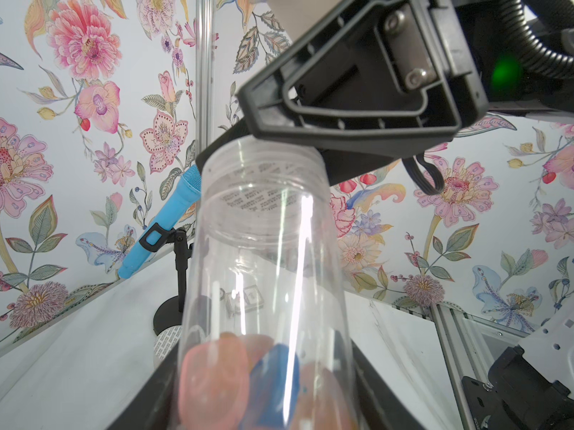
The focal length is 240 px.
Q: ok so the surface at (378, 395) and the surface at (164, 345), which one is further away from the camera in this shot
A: The surface at (164, 345).
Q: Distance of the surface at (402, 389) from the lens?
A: Approximately 44.7 centimetres.
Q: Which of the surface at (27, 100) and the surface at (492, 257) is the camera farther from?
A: The surface at (492, 257).
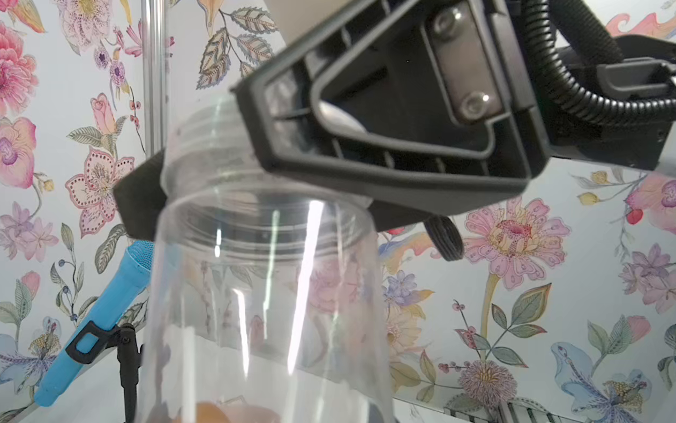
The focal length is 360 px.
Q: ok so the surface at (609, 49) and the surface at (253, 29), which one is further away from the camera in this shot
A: The surface at (253, 29).
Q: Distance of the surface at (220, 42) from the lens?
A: Approximately 69.8 centimetres.
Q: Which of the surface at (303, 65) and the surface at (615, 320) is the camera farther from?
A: The surface at (615, 320).
